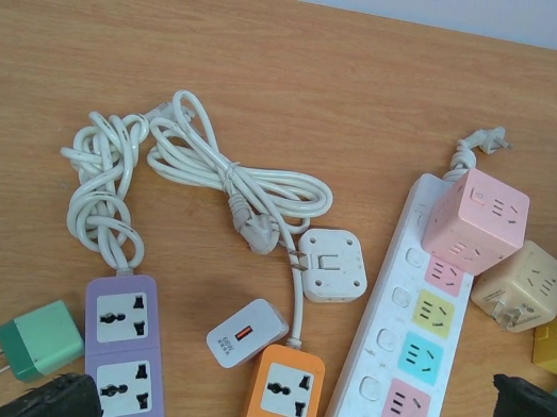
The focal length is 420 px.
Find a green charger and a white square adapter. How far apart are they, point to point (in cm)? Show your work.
Green charger: at (41, 340), depth ~ 27.8 cm
White square adapter: at (258, 324), depth ~ 28.5 cm
Offset in the image plane ~ 14.6 cm
Depth offset = 28.5 - 27.8 = 0.7 cm
Straight-line distance = sqrt(offset in the image plane**2 + depth offset**2) = sqrt(14.6**2 + 0.7**2) = 14.6 cm
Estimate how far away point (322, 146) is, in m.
0.44
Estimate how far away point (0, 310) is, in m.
0.30
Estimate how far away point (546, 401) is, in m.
0.08
